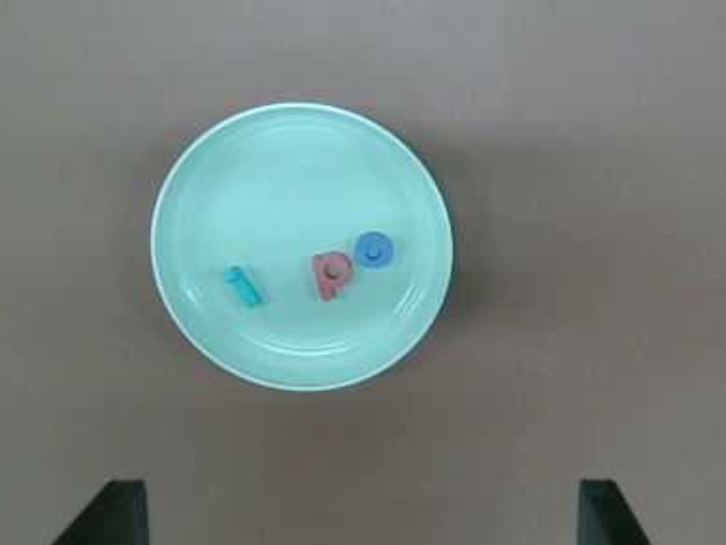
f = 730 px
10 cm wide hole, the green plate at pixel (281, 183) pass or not No.
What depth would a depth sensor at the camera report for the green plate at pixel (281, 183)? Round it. 49 cm.
